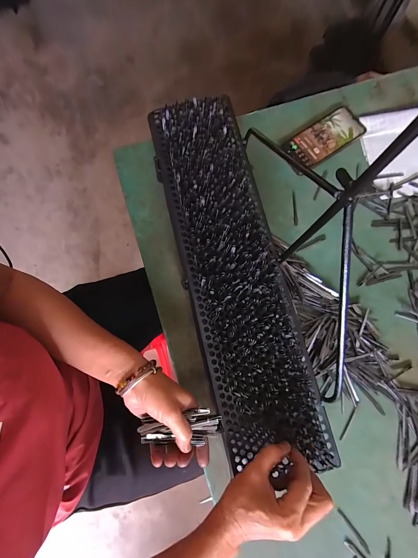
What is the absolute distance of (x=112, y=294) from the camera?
0.57m

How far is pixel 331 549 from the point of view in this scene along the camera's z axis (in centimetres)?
33.9

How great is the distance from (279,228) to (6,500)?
50.9cm

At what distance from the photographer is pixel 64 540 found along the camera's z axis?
0.75 meters

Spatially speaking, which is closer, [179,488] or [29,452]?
[29,452]

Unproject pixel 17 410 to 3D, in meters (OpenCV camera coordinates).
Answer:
(-0.175, 0.120, 0.199)

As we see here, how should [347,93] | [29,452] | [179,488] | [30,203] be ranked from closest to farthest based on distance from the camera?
[29,452] < [347,93] < [179,488] < [30,203]

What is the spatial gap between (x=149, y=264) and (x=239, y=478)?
1.127 feet

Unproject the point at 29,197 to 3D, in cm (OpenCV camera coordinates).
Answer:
(-82.9, -36.3, 111.2)

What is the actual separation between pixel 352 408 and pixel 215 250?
339mm

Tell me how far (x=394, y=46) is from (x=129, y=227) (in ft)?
4.04

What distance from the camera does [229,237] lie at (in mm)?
379

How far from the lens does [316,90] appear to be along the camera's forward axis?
22.65 inches

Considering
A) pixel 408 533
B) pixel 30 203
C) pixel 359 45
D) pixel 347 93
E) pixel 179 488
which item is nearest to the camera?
pixel 408 533

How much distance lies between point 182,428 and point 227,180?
357mm

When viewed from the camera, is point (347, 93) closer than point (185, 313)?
No

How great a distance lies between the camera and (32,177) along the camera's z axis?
4.190 feet

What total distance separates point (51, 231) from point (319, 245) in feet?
3.79

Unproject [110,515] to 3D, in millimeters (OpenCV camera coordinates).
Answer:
(-380, 904, 820)

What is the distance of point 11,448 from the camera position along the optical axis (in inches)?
7.21

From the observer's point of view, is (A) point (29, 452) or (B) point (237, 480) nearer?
(A) point (29, 452)

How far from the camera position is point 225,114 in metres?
0.45

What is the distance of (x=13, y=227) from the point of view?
3.778 ft
